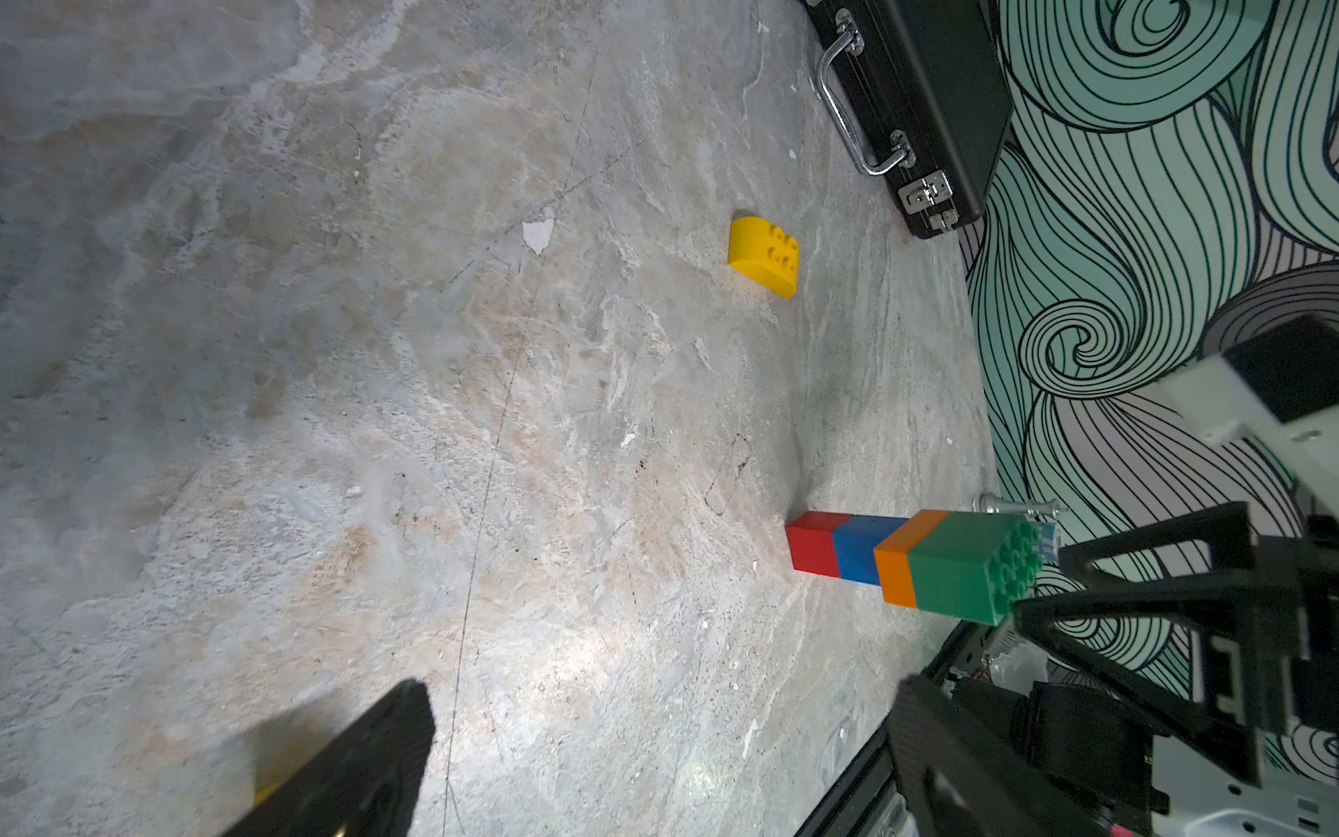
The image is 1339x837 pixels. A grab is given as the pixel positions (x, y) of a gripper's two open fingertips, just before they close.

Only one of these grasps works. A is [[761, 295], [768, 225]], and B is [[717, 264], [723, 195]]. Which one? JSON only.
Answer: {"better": "A", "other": "misses"}

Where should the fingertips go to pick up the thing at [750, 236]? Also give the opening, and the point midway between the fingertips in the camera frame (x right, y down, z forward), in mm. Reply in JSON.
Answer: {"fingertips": [[762, 310], [766, 211]], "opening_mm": 72, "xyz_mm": [76, -115, 345]}

